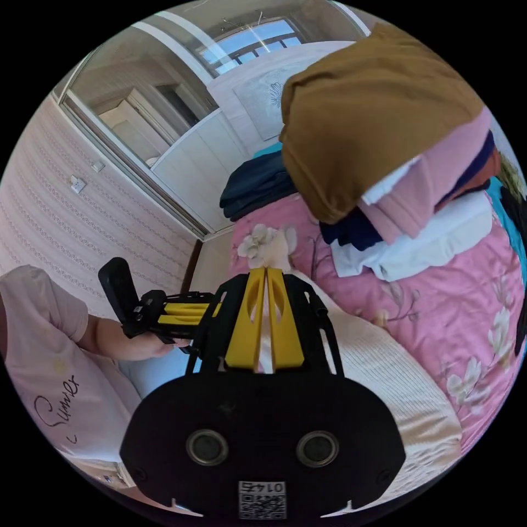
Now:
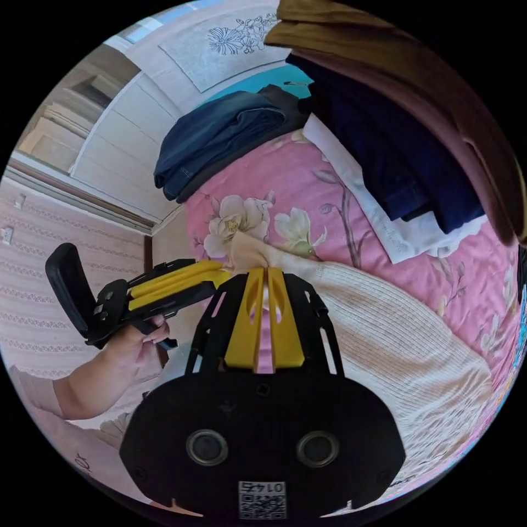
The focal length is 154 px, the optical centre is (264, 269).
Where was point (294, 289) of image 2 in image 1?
on the gripper
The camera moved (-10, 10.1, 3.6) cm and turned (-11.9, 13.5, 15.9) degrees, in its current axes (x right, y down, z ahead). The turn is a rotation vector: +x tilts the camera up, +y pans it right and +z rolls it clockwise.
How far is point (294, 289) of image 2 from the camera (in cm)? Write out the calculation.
Same point in image 1: it moves with the camera, so can't triangulate
Depth by eye ≈ 9.5 cm
